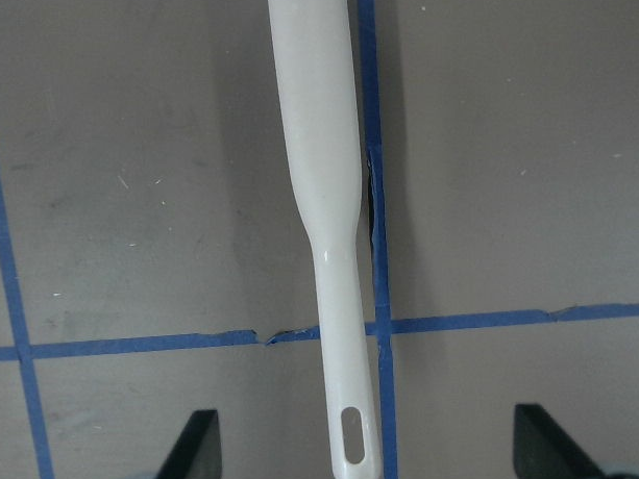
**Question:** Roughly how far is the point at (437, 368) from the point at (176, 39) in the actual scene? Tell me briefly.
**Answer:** The estimated distance from the point at (176, 39) to the point at (437, 368) is 26 cm.

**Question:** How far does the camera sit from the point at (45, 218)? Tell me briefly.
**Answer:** The point at (45, 218) sits 31 cm from the camera.

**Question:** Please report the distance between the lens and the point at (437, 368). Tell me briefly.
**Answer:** The point at (437, 368) appears at a camera distance of 32 cm.

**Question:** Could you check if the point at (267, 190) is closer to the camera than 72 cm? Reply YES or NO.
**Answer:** YES

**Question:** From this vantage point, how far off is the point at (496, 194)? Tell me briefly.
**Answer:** The point at (496, 194) has a depth from the camera of 30 cm.

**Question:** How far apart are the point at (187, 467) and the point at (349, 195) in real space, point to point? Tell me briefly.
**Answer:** Measured point to point, the point at (187, 467) and the point at (349, 195) are 16 cm apart.

